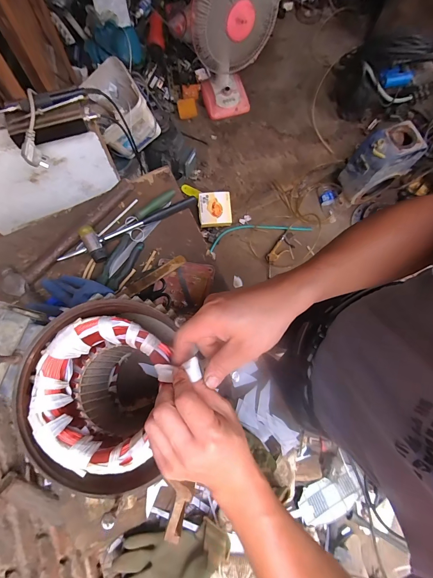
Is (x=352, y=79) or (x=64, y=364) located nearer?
(x=64, y=364)

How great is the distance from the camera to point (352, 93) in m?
1.55

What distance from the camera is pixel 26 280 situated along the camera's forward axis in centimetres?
58.6

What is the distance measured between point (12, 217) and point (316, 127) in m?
1.62

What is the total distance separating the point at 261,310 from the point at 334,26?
7.434 ft

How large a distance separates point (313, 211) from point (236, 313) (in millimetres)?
1470

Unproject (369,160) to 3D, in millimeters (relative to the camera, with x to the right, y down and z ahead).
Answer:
(653, -547, 1327)

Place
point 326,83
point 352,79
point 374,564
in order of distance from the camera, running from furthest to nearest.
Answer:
point 326,83 → point 352,79 → point 374,564

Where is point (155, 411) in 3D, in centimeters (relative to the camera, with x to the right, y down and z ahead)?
(-5.7, 11.3, 24.9)

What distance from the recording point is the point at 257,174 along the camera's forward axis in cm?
160.5

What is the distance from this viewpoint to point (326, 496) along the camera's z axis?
1210 mm

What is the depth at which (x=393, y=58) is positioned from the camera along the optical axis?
142.5 centimetres

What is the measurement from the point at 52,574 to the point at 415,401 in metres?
0.96

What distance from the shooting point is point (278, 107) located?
1.70 meters

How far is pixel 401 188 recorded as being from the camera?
5.205ft

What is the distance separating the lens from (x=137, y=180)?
679 mm

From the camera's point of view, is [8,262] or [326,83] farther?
[326,83]

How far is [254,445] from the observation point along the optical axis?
51.7 centimetres

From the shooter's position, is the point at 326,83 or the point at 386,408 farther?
the point at 326,83

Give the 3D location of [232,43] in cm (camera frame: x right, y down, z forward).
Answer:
(6.2, -111.8, 141.3)

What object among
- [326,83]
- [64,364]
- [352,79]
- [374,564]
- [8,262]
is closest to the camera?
[64,364]

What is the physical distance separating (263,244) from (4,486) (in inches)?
54.77

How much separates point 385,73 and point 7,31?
5.109ft
